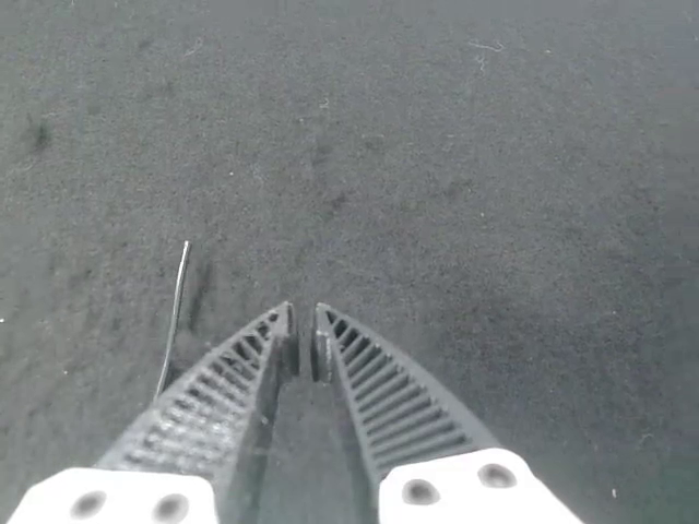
How far does the surface at (128, 283) lie from the point of view of this shot?
Answer: Around 0.228 m
From the camera, how far is the surface at (675, 407)?
Answer: Around 0.179 m
dist the surface at (675, 407) to the surface at (282, 285)?
Answer: Around 0.157 m
The surface at (282, 285) closer than the surface at (286, 152)? Reply YES or NO.
Answer: YES
Can you tell me whether the surface at (264, 205) or the surface at (125, 370) is closer to the camera?
Answer: The surface at (125, 370)
what depth is the surface at (246, 158) at
Answer: Around 0.255 m
In the actual world, the surface at (128, 283) is how far from the surface at (246, 158)?
Answer: Around 0.083 m
need distance the surface at (286, 152) to the surface at (125, 370)
Answer: Around 0.127 m
